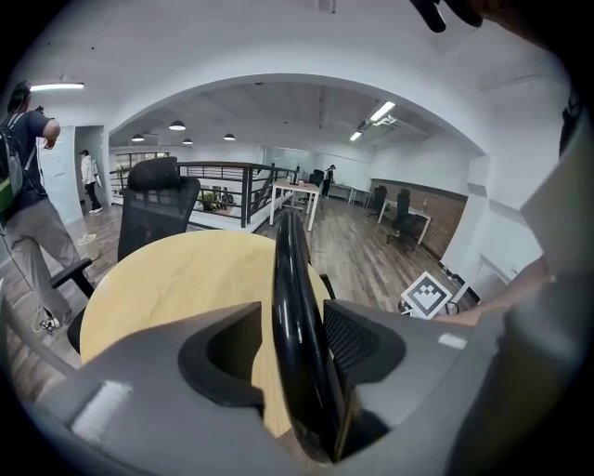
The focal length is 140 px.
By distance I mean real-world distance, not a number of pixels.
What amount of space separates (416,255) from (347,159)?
461.1cm

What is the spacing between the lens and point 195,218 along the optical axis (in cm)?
202.1

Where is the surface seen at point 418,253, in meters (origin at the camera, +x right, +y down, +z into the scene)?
(2.611, 0.422, 2.358)

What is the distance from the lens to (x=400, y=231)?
2.459 metres

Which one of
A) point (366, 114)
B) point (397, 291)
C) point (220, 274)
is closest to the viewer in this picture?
point (220, 274)

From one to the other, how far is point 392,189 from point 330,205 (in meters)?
2.379

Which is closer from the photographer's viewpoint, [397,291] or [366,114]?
[397,291]

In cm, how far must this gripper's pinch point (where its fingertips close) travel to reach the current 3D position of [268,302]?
20.4

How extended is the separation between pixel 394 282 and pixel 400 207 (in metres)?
1.662

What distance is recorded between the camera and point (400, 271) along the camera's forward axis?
1696 mm

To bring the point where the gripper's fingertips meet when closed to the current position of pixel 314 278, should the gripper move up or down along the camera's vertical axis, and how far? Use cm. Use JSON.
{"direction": "down", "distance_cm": 6.8}

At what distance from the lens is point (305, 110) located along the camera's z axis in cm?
403.6

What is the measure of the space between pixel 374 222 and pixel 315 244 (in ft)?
9.478

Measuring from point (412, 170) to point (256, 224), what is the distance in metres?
4.585

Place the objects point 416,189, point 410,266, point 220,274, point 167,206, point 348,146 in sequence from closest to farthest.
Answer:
point 220,274, point 167,206, point 410,266, point 416,189, point 348,146

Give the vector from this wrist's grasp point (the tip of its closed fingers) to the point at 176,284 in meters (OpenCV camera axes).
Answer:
(-0.291, 0.072, 0.159)

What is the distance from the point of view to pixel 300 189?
2188 mm

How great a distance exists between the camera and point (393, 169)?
4250 mm

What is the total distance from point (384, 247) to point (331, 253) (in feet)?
4.144

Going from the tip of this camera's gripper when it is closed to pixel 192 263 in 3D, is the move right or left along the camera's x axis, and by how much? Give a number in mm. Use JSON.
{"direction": "left", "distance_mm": 294}

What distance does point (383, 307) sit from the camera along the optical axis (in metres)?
1.119

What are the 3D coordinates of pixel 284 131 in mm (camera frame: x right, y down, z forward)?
(-379, -4178, 5007)

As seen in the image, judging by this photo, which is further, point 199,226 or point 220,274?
point 199,226

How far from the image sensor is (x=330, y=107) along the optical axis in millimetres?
3648

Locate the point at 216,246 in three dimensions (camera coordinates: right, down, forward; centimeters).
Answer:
(-25.5, 4.5, 42.9)

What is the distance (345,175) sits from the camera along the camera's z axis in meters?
5.421

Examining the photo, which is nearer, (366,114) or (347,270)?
(347,270)
